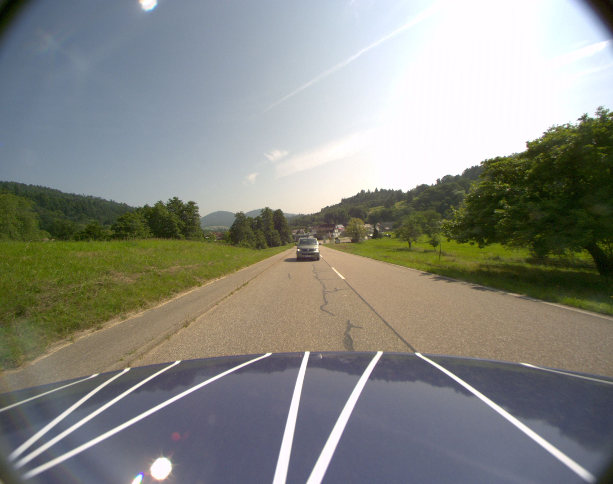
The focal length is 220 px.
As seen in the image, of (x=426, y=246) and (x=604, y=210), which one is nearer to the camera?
(x=604, y=210)

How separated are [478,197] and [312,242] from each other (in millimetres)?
12942

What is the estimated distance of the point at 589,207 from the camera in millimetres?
6676

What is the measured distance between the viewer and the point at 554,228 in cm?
697

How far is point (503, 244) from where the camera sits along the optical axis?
28.2 ft

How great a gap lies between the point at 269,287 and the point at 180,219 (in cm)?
7403

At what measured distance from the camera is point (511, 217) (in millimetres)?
7500

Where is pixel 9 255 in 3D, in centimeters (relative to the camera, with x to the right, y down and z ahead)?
(-778, 28, 562)

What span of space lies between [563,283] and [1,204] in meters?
85.9

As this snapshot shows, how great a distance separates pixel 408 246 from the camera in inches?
2486

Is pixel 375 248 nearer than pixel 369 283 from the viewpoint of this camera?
No

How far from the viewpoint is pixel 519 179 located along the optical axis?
31.2ft

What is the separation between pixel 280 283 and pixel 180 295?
362cm

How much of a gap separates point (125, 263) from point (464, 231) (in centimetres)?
1360

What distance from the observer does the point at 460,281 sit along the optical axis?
7.72 metres

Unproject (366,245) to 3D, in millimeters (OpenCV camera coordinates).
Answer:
(21344, 387, 78022)

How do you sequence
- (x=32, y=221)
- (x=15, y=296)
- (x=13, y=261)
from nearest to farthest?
(x=15, y=296) < (x=13, y=261) < (x=32, y=221)

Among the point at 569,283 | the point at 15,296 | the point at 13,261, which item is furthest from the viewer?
the point at 569,283

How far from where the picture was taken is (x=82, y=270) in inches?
230

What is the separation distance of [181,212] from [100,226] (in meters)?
22.5

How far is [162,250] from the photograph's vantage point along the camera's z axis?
32.8 ft

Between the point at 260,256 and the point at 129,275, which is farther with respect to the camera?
the point at 260,256

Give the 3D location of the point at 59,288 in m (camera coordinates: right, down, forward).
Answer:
(-5.34, 0.94, 4.63)
